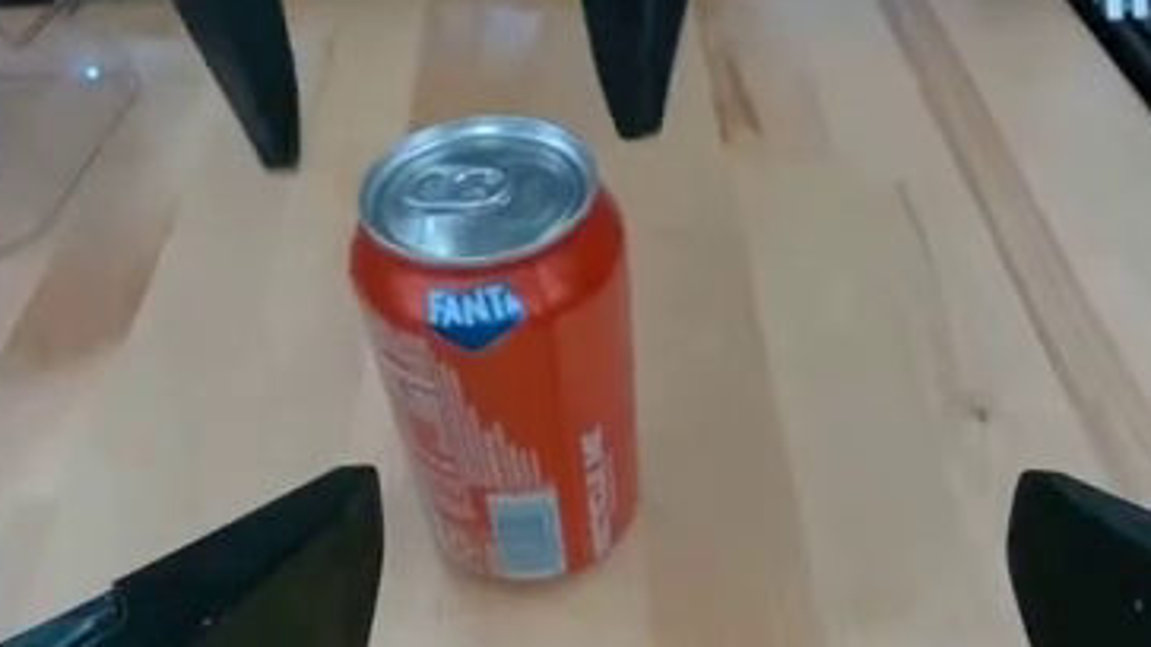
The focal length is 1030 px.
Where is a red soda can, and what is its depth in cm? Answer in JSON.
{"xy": [493, 350], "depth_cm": 22.6}
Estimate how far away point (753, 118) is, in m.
0.462
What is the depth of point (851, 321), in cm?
36.7
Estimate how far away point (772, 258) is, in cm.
39.4
